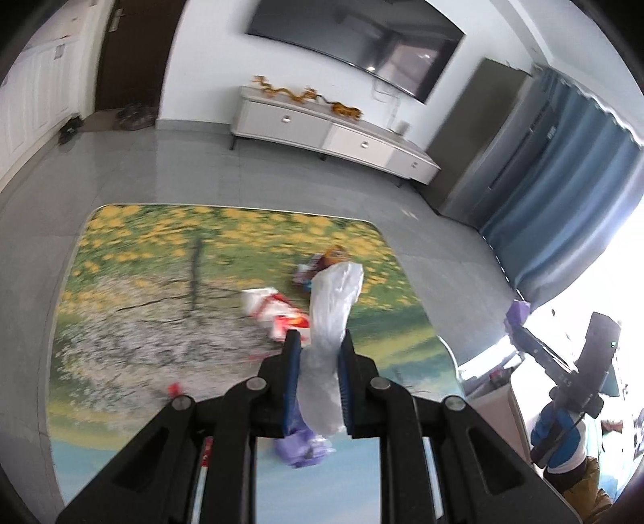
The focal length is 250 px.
Compute the norm of the vector from the purple scrap at (299, 448) to pixel (164, 141).
(A) 0.57 m
(B) 3.30 m
(C) 1.84 m
(D) 1.02 m
C
Which of these is closer to the viewer: the white crumpled plastic bag at (334, 306) or the purple scrap at (299, 448)?
(A) the white crumpled plastic bag
(B) the purple scrap
A
Pixel (290, 201): less than 2 m from camera?
(A) No
(B) Yes
B
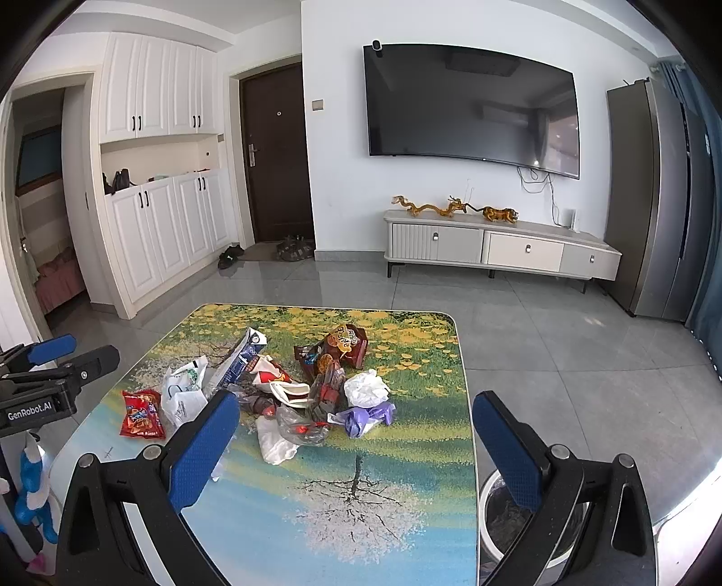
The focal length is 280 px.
Compute the norm of the vector from pixel (182, 375) to the bin at (509, 518).
(A) 0.68 m
(B) 0.32 m
A
Which of these is closer to the viewer: the bin at (509, 518) or pixel (446, 235)?
(A) pixel (446, 235)
(B) the bin at (509, 518)
B
Pixel (502, 253): less than 3.1 m from camera?
(A) Yes
(B) No
A
